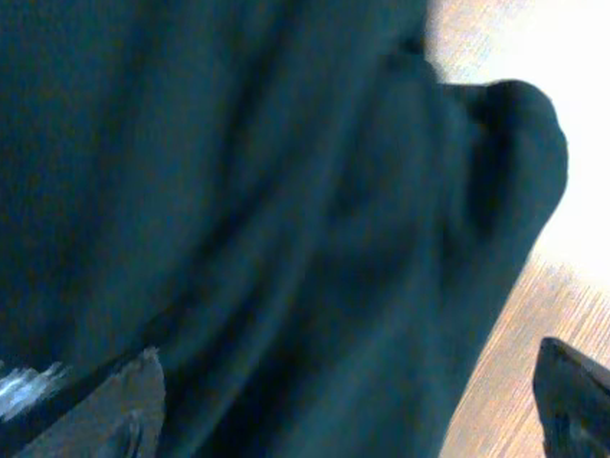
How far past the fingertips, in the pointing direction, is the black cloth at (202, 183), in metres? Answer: Approx. 0.106 m.
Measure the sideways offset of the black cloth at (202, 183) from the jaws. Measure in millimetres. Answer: Left: 62 mm.
